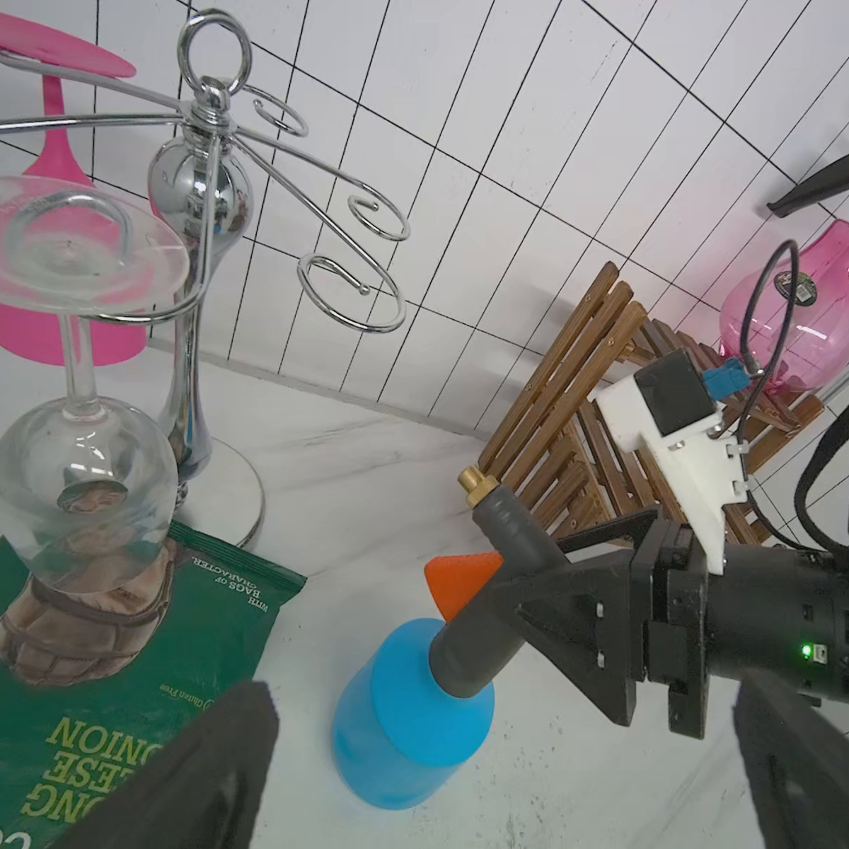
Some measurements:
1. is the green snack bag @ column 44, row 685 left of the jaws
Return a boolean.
True
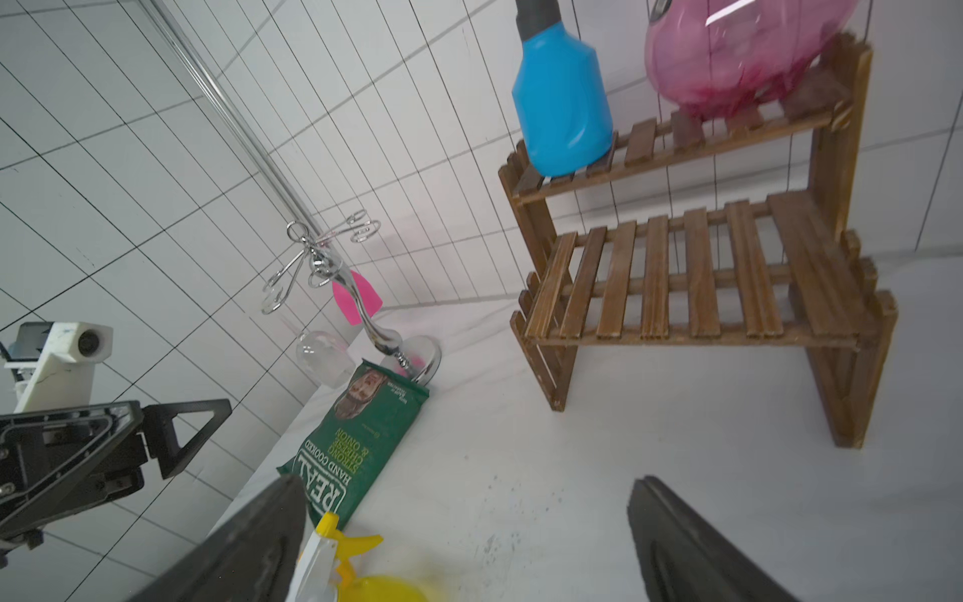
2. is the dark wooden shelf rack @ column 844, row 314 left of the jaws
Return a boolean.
False
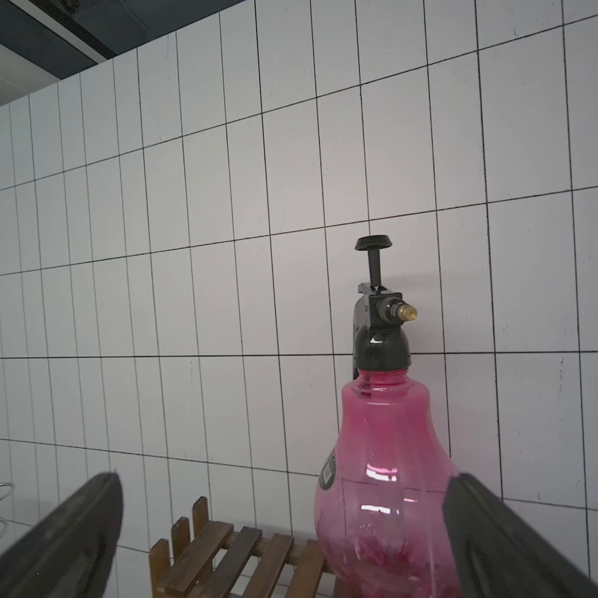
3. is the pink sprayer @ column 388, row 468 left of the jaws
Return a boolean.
False
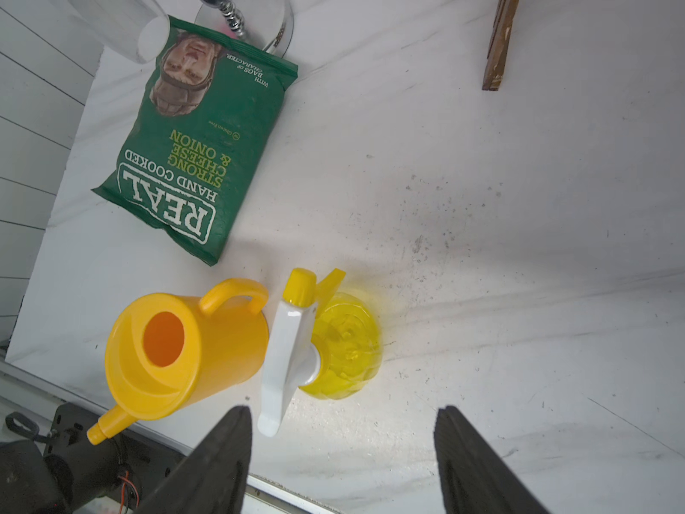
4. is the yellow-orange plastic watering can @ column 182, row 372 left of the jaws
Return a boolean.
True
